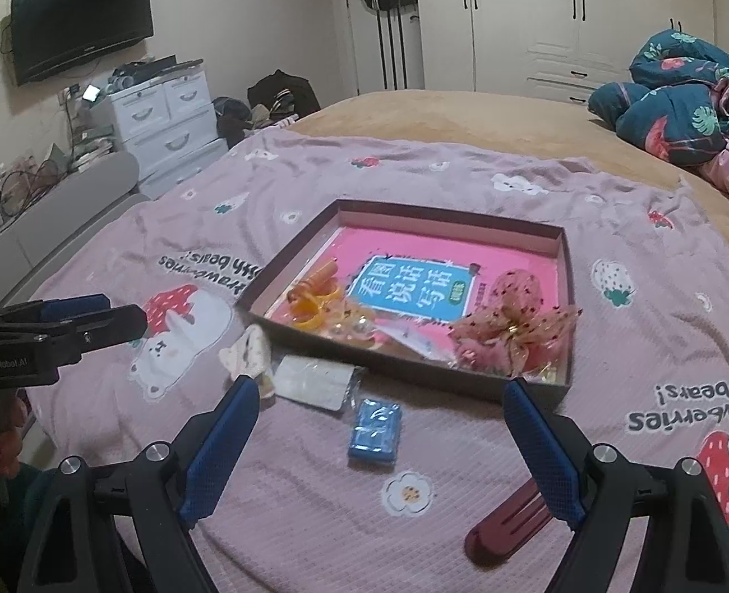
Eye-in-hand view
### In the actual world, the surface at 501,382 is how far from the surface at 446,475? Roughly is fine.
8 centimetres

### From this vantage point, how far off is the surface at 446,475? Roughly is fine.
21 centimetres

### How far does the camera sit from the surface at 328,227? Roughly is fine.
45 centimetres

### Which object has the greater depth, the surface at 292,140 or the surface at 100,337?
the surface at 292,140

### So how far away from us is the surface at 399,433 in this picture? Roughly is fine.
23 centimetres

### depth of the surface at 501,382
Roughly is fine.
22 centimetres

